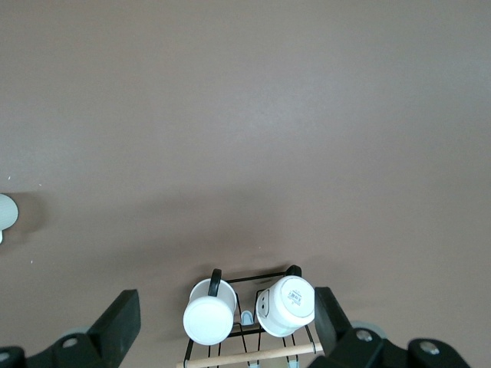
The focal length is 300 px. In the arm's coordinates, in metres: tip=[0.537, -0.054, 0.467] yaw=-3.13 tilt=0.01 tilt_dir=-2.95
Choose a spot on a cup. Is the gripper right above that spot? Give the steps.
Cup: at (210, 310)
Going straight down, the gripper lands at: (237, 188)
Error right in the picture ≈ -0.047 m
Error up in the picture ≈ -0.191 m
Picture right, in the arm's axes = (cos(yaw), sin(yaw)) = (cos(-3.13), sin(-3.13)) = (-1.000, -0.012)
Picture up, in the arm's axes = (-sin(yaw), cos(yaw)) = (0.012, -1.000)
Move = error right * picture right + error up * picture up = -0.047 * (-1.000, -0.012) + (-0.191) * (0.012, -1.000) = (0.045, 0.192) m
Goal = tip + move = (0.537, -0.054) + (0.045, 0.192) = (0.582, 0.138) m
Distance to move = sqrt(0.045^2 + 0.192^2) = 0.197 m
Lined up (within 0.02 m)? 0.197 >= 0.02, so no
